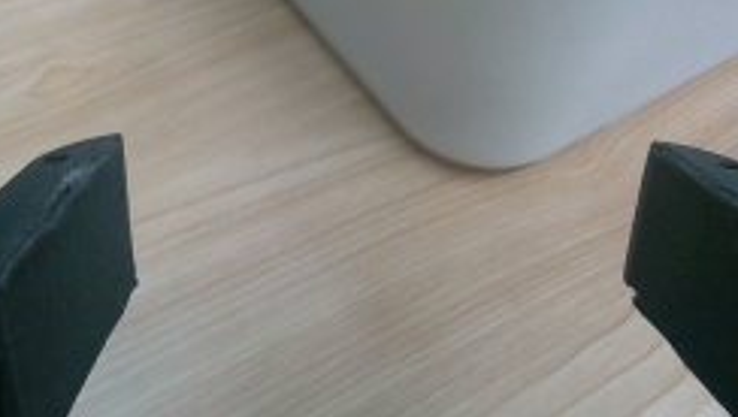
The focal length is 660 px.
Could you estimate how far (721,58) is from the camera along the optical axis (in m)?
0.224

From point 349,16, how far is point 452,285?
0.274 ft

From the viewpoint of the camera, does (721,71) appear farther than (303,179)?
Yes

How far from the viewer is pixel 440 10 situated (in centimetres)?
15.5

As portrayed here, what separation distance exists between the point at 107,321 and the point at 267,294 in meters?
0.085

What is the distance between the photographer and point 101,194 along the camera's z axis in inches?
3.39

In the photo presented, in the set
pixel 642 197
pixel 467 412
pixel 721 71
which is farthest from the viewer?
pixel 721 71

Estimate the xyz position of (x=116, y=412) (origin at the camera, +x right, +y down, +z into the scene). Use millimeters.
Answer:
(-60, 48, 154)

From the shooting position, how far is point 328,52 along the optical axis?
0.223 m

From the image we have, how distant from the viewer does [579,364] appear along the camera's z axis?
17.4 cm

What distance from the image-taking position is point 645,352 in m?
0.178

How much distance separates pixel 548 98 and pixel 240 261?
92 mm

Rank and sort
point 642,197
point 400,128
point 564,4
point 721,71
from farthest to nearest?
point 721,71, point 400,128, point 564,4, point 642,197

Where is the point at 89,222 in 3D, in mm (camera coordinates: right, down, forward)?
(-36, 2, 83)

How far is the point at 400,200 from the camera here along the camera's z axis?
194 mm

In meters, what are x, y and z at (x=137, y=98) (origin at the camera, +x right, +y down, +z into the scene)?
(-0.074, -0.035, 0.204)

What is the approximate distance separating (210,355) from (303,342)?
0.077ft

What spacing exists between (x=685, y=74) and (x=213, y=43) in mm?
155

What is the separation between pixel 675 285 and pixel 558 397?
0.083 meters

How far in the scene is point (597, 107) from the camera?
187mm

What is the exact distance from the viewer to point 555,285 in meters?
0.185

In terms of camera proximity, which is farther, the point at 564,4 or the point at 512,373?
the point at 512,373

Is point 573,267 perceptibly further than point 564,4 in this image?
Yes
